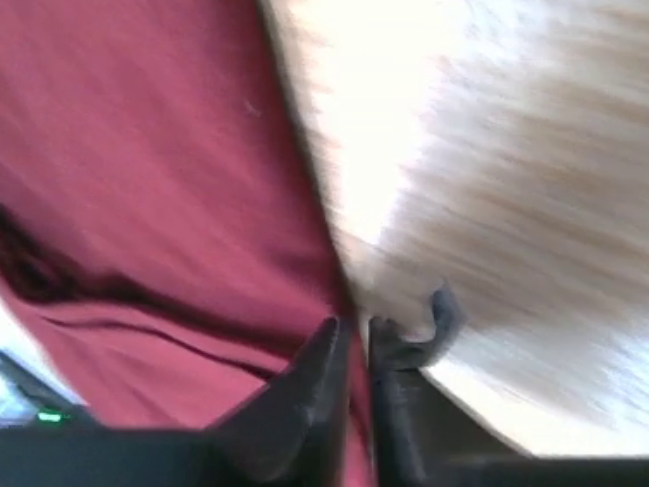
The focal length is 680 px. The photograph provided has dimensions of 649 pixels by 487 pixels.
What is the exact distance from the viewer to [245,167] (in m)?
0.13

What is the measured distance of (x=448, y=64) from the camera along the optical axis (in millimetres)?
88

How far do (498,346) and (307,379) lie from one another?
41mm

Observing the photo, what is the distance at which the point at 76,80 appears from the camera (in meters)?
0.14

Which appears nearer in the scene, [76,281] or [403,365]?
[403,365]

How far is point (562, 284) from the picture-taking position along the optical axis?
103 mm

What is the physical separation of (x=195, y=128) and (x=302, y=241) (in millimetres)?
30

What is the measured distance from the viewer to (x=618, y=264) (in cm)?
9.2

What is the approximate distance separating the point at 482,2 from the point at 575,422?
8.4 cm

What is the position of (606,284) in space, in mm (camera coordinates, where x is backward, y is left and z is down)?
(-97, -42, 6)

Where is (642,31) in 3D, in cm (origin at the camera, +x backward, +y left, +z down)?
(-6.9, -3.3, -2.2)

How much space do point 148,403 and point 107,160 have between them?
0.497ft

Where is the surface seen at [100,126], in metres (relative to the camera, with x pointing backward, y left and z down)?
(-0.152, 0.049, -0.026)

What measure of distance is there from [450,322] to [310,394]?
43 mm

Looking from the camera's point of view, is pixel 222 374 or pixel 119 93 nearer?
pixel 119 93

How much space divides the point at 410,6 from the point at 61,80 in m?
0.09

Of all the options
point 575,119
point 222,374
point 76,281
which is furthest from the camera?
point 76,281

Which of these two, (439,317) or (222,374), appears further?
(222,374)

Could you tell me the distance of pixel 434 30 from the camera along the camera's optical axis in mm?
86

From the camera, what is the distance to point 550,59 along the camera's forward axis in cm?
7.8

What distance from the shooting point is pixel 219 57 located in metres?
0.11

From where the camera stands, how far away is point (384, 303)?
141 millimetres

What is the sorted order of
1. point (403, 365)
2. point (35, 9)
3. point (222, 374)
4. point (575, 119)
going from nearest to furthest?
point (575, 119), point (403, 365), point (35, 9), point (222, 374)
